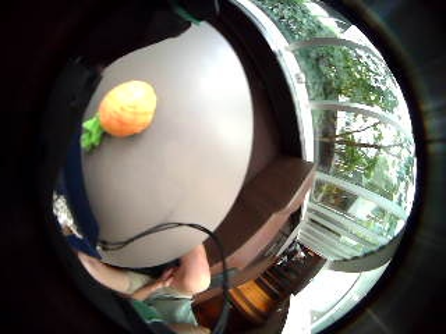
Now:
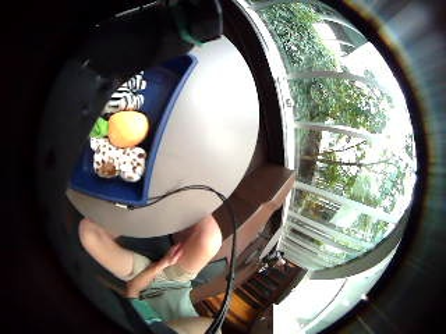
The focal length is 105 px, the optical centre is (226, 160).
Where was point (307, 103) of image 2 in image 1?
[319, 80]
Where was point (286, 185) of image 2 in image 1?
[303, 187]
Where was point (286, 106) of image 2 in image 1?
[296, 83]
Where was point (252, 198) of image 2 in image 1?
[263, 206]
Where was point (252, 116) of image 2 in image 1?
[236, 109]
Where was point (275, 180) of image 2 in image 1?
[290, 180]
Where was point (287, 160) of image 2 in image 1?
[305, 149]
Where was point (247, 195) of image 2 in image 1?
[257, 200]
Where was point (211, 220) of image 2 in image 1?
[197, 256]
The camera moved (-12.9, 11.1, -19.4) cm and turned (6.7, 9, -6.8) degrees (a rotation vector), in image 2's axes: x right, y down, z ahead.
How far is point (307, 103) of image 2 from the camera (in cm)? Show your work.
In image 1: (319, 80)
Lens distortion: too large to triangulate
Estimated depth ≈ 97.8 cm
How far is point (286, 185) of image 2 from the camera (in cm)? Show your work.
In image 1: (303, 187)
Lens distortion: too large to triangulate
Estimated depth ≈ 102.5 cm
